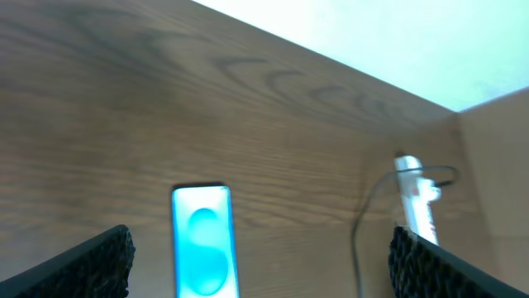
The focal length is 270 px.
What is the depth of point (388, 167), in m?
0.607
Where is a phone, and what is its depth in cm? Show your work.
Position in the image: (207, 277)
Opposite edges: (173, 242), (234, 239)
Apparent span = sqrt((234 - 173)^2 + (242 - 239)^2) = 61 px
Physical span ≈ 7.5 cm
Depth = focal length * physical span / apparent span = 270 * 7.5 / 61 = 33.2 cm
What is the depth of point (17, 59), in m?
0.279
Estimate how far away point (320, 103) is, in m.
0.534
